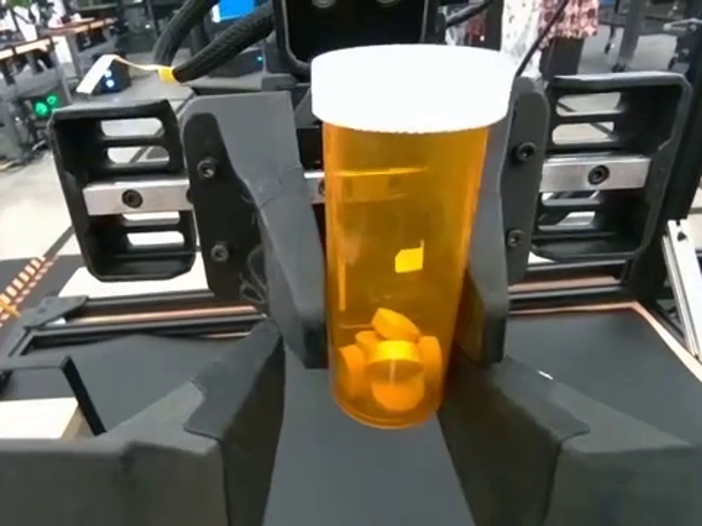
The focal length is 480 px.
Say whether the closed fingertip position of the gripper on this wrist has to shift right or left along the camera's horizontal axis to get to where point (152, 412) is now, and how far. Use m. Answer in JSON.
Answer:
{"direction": "left", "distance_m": 0.029}

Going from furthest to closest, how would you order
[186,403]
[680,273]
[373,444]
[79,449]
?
1. [680,273]
2. [373,444]
3. [186,403]
4. [79,449]

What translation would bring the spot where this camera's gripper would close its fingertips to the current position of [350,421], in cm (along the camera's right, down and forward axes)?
(-0.2, 12.6, 32.6)

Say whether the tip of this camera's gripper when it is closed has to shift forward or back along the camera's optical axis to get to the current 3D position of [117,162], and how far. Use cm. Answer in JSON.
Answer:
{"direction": "forward", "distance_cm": 3.2}

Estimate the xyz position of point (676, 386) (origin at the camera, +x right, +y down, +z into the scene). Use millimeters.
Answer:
(302, 116, 464)

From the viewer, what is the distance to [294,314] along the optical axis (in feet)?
0.253

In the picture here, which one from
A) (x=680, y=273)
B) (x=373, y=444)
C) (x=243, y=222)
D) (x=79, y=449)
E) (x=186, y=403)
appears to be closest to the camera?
(x=79, y=449)

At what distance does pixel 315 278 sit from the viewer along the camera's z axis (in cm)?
8.1

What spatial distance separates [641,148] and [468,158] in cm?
10.9

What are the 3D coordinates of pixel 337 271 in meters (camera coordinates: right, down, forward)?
(-0.002, 0.001, 0.075)

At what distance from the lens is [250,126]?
0.371 feet

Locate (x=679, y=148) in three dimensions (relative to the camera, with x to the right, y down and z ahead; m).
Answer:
(0.318, -0.112, 0.486)

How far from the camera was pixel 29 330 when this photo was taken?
0.534 metres

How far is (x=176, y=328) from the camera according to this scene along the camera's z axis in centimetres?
54.2

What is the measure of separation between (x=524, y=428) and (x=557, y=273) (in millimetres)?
588

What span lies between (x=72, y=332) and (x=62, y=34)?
5.356m

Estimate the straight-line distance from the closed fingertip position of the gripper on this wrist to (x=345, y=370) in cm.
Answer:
2.9

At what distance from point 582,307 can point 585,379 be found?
0.384ft

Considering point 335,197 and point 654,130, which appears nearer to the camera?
point 335,197

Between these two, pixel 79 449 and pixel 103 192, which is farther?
pixel 103 192

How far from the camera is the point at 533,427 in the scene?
0.208ft

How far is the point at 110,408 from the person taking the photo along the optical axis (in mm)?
450

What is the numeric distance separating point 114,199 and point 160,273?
0.028 m

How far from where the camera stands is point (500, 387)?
7.4cm

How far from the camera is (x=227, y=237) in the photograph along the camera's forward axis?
12.9cm

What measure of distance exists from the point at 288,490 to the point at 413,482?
0.331 feet

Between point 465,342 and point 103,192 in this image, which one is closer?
point 465,342
